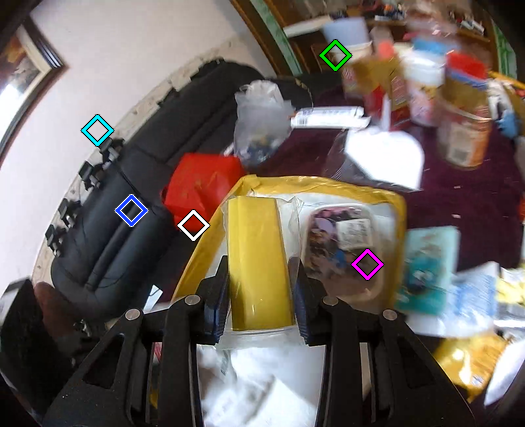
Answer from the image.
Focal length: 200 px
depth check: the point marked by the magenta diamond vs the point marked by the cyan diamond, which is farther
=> point marked by the cyan diamond
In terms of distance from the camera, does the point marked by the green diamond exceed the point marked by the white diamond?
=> No
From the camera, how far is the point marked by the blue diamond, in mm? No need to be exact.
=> 827
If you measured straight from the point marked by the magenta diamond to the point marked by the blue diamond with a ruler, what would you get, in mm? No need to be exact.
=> 980
